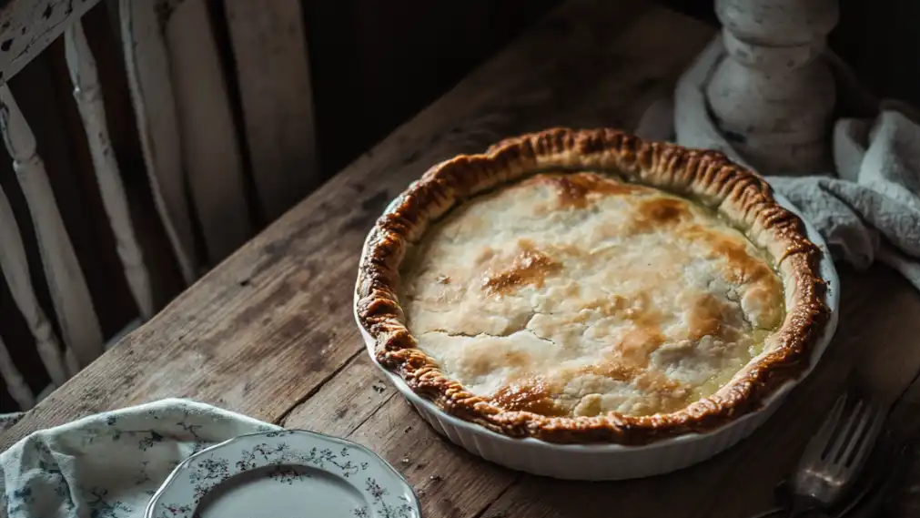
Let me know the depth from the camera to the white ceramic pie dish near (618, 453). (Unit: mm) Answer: 1058 mm
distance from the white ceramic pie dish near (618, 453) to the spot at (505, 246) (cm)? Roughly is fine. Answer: 18 cm
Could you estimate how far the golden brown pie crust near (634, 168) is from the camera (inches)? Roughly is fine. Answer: 48 in
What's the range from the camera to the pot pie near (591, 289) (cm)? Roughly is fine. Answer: 115 cm
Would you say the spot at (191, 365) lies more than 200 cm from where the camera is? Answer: No
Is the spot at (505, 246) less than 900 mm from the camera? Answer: No
